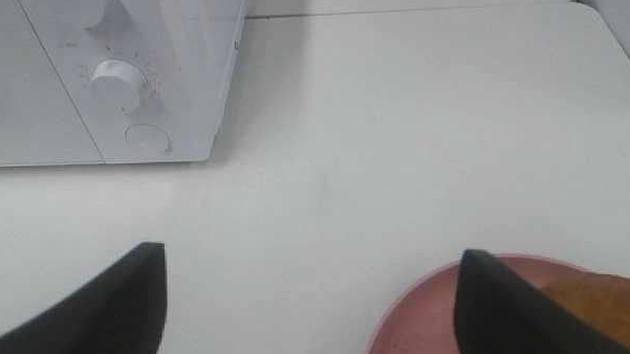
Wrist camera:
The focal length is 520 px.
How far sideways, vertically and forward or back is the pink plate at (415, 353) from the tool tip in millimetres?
Right by 64 millimeters, down by 162 millimeters, forward by 154 millimeters.

